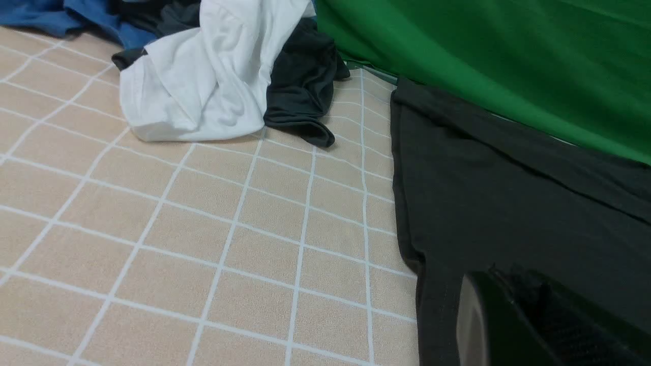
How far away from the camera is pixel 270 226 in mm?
320

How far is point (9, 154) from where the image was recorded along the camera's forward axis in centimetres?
28.7

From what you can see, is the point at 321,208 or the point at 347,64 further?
the point at 347,64

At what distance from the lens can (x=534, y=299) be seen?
9.8cm

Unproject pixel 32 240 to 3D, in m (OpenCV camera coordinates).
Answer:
(-0.158, 0.027, 0.247)

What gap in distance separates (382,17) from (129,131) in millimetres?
368

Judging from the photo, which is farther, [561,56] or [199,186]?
[561,56]

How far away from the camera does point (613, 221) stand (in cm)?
52.5

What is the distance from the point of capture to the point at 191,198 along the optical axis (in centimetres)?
31.3

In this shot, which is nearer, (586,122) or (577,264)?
(577,264)

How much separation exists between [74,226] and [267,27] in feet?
0.887

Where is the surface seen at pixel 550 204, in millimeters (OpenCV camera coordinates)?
(241, 17, 501)

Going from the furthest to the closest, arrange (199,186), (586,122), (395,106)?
(586,122) → (395,106) → (199,186)

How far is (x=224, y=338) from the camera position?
0.241 meters

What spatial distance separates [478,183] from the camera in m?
0.476

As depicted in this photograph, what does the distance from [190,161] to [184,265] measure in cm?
10.0

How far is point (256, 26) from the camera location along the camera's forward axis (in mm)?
429

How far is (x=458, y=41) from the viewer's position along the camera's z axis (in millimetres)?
596

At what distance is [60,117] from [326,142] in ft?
0.683

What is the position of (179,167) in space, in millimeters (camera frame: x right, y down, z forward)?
(-107, -15, 333)

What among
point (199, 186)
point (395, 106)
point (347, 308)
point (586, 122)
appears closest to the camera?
point (347, 308)

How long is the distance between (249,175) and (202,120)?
0.066m

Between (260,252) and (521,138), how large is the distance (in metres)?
0.431
